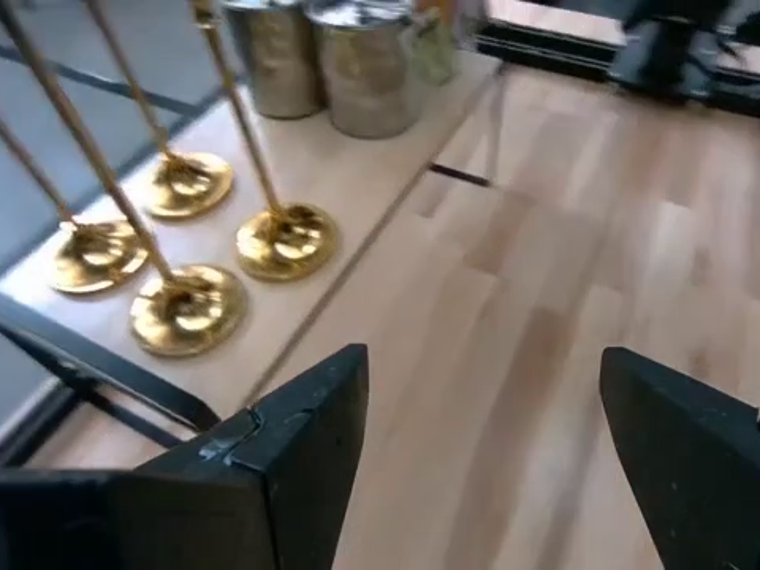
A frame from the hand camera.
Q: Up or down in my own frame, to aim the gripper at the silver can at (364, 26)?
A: Up.
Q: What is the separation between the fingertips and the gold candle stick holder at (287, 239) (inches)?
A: 10.1 inches.
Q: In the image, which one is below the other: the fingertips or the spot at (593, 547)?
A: The spot at (593, 547).
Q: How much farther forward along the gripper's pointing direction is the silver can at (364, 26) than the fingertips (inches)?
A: 10.9 inches.
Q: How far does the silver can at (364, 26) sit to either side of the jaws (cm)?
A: 6.1 centimetres left.
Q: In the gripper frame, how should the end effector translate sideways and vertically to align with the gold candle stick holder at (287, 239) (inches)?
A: 4.4 inches left / 1.1 inches down.
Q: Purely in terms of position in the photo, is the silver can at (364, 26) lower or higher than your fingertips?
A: Higher.
